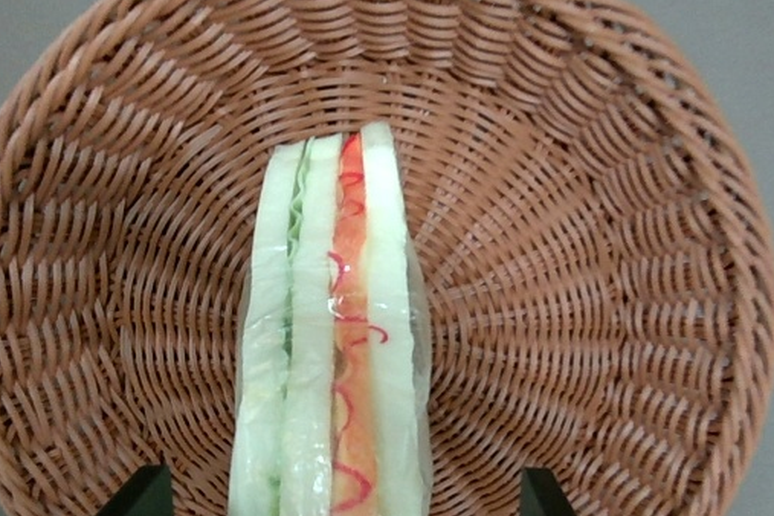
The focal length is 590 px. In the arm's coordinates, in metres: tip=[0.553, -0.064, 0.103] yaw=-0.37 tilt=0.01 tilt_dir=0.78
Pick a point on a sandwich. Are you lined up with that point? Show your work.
Sandwich: pixel (330, 370)
Going straight down, the gripper lands at: (351, 476)
Offset right in the image ≈ -0.005 m
Offset up in the image ≈ 0.030 m
Image right, in the arm's axes = (cos(yaw), sin(yaw)) = (cos(-0.37), sin(-0.37)) = (0.932, -0.362)
Image up, in the arm's axes = (-sin(yaw), cos(yaw)) = (0.362, 0.932)
Move = offset right × image right + offset up × image up = -0.005 × (0.932, -0.362) + 0.030 × (0.362, 0.932) = (0.006, 0.030) m
New position = tip + move = (0.553, -0.064) + (0.006, 0.030) = (0.559, -0.034) m
Distance to move = √(0.006² + 0.030²) = 0.031 m
Lined up (within 0.02 m)? 0.031 ≥ 0.02, so no
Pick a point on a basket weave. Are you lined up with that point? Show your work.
Basket weave: pixel (590, 219)
Going straight down, the gripper lands at: (351, 476)
Offset right in the image ≈ 0.092 m
Offset up in the image ≈ 0.066 m
Image right, in the arm's axes = (cos(yaw), sin(yaw)) = (cos(-0.37), sin(-0.37)) = (0.932, -0.362)
Image up, in the arm's axes = (-sin(yaw), cos(yaw)) = (0.362, 0.932)
Move = offset right × image right + offset up × image up = 0.092 × (0.932, -0.362) + 0.066 × (0.362, 0.932) = (0.110, 0.028) m
New position = tip + move = (0.553, -0.064) + (0.110, 0.028) = (0.663, -0.036) m
Distance to move = √(0.110² + 0.028²) = 0.114 m
Lined up (within 0.02 m)? 0.114 ≥ 0.02, so no
